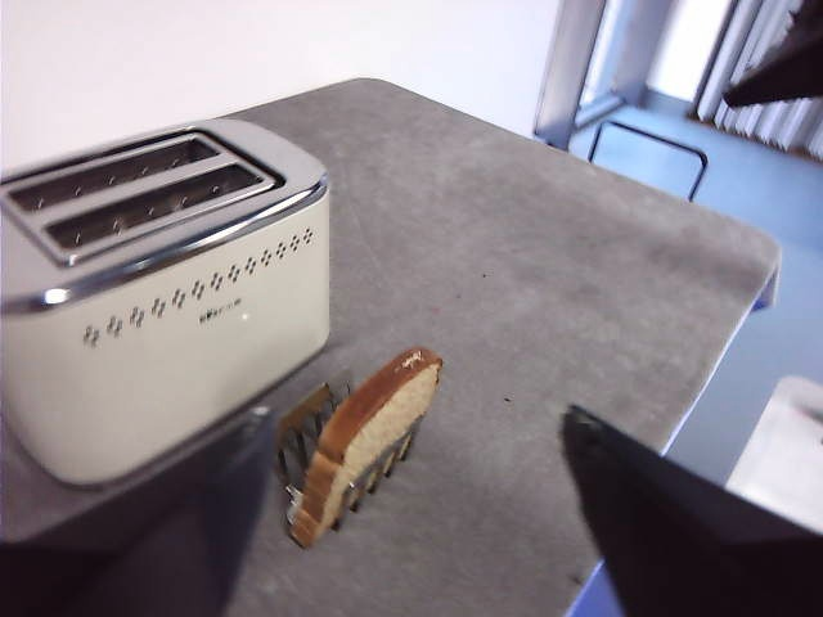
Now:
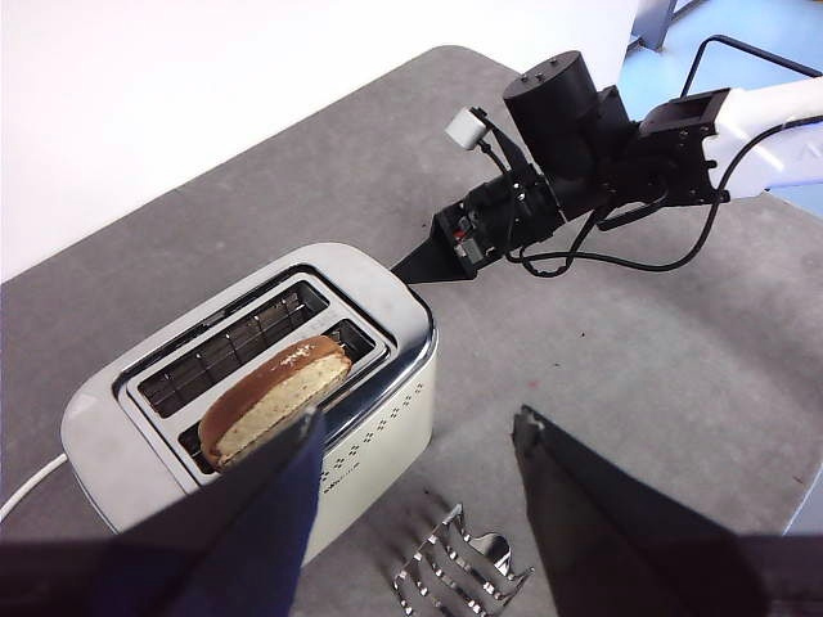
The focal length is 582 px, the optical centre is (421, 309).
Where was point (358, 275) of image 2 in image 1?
[252, 140]
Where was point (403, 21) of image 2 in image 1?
[324, 46]
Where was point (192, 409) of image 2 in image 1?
[61, 210]
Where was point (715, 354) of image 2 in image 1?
[607, 291]
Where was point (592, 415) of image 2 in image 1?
[491, 333]
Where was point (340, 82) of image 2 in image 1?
[261, 89]
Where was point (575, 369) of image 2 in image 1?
[476, 299]
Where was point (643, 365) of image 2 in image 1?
[541, 298]
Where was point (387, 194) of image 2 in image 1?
hidden
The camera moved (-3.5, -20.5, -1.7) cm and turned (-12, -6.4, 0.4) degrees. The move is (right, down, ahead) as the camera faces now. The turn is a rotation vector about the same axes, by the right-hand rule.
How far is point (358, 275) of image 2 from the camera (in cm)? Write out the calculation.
In image 1: (252, 140)
Lens distortion: small
With the camera's turn undone = (252, 140) rotated by (12, 6.4, -0.4) degrees = (308, 5)
Shift in y = 5 - 275 = -270 px
Pixels from centre = 5 - 309 = -304 px
Depth = (focal length * move down - pixels from centre * move ahead) / shift = (582 * (-20.5) - (-304) * (-1.7)) / (-270) = (-11931 - 516.8) / (-270) = -12447.8 / (-270) = 46.1 cm
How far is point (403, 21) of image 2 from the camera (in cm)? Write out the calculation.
In image 1: (324, 46)
Lens distortion: small
With the camera's turn undone = (324, 46) rotated by (12, 6.4, -0.4) degrees = (379, -113)
Shift in y = -113 - 21 = -134 px
Pixels from centre = -113 - 309 = -422 px
Depth = (focal length * move down - pixels from centre * move ahead) / shift = (582 * (-20.5) - (-422) * (-1.7)) / (-134) = (-11931 - 717.4) / (-134) = -12648.4 / (-134) = 94.4 cm
